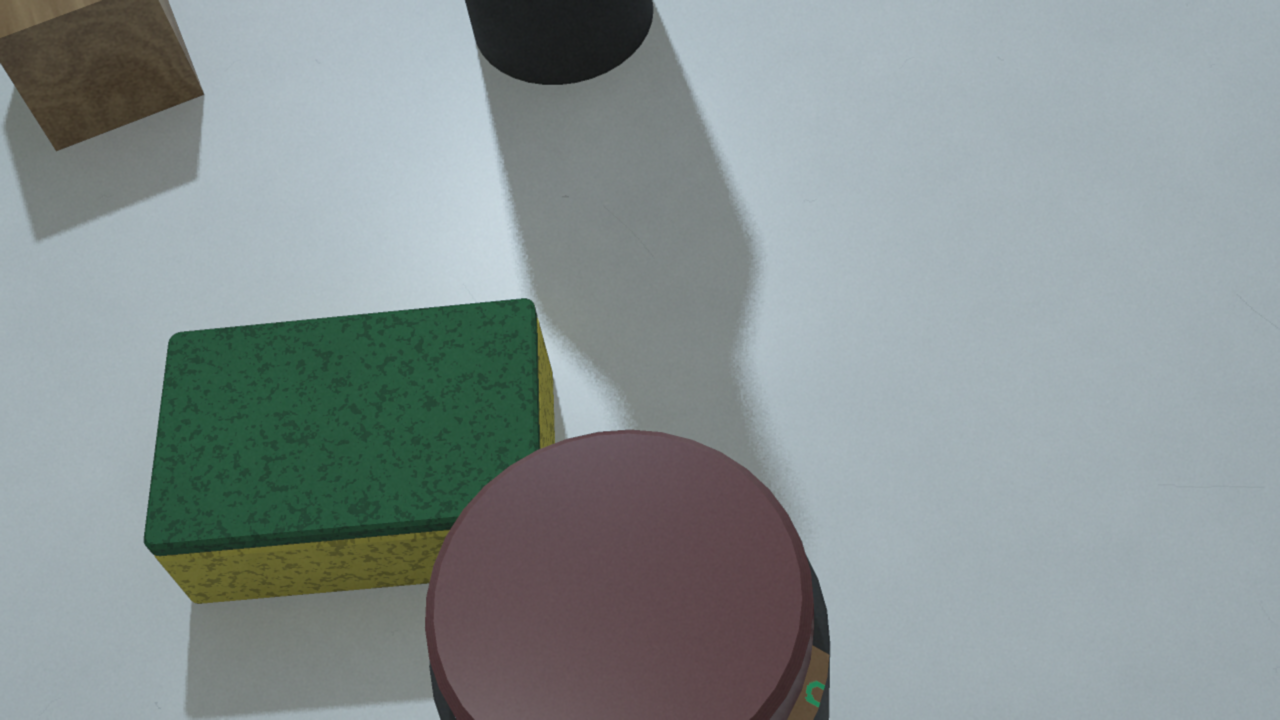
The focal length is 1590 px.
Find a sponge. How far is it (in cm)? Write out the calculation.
Location: (338, 444)
Edge pixels: (152, 472), (554, 433)
Apparent span = sqrt((554 - 152)**2 + (472 - 433)**2) = 404 px
Physical span ~ 10.2 cm
Depth = focal length * physical span / apparent span = 1590 * 10.2 / 404 = 40.1 cm
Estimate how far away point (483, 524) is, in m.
0.287
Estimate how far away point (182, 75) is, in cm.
51.0
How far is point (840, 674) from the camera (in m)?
0.395
